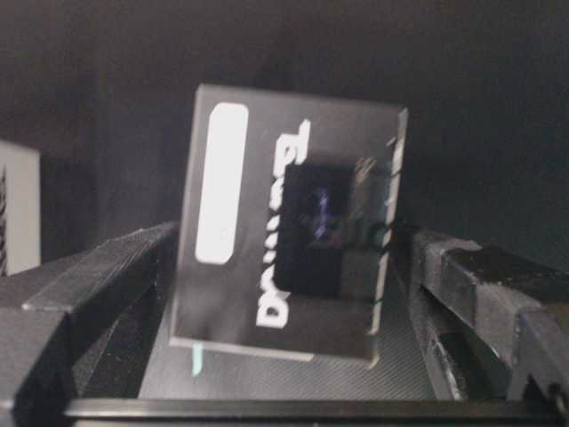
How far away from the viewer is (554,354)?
8.2cm

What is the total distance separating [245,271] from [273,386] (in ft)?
0.223

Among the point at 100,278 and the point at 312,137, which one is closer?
the point at 100,278

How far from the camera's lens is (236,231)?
0.135m

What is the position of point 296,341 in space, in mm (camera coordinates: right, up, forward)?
(4, -28, 134)

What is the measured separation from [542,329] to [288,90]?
12.5 cm

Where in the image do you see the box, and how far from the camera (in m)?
[289, 231], 0.134 m

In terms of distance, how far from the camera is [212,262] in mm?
136

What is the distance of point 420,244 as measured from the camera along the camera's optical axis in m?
0.135

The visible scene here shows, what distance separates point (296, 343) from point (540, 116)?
11.5 cm

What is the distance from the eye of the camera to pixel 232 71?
189mm

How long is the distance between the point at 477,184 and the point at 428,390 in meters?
0.069

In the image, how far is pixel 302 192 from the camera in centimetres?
13.4

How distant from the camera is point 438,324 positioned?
12.8 centimetres

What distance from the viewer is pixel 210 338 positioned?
5.35 inches

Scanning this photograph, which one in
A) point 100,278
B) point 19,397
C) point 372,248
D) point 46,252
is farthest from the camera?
point 46,252

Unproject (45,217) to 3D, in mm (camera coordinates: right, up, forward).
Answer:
(-74, 1, 181)

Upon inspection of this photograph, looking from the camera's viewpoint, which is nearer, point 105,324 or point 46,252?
point 105,324
